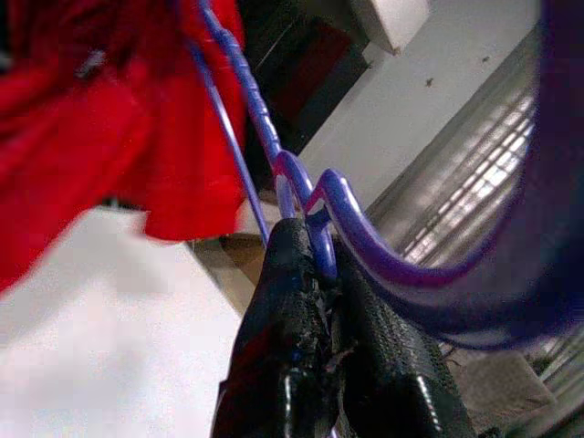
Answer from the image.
How far into the scene is the surface at (142, 325), counting from the camera? (Unit: centimetres) 45.7 cm
how far away is the surface at (20, 376) from the camera in this shot
(Unit: centimetres) 31.4 cm
what is distance of the surface at (11, 352) to the camera
(Unit: centimetres) 32.4 cm
what is distance of the surface at (250, 315) to the camera
(Unit: centimetres) 6.6 cm
whether the surface at (159, 335) is farther from the viewer than the surface at (301, 245)
(Y/N) Y
Tell me the distance from the camera to the surface at (268, 272). (Unit: centimetres) 7.1 cm
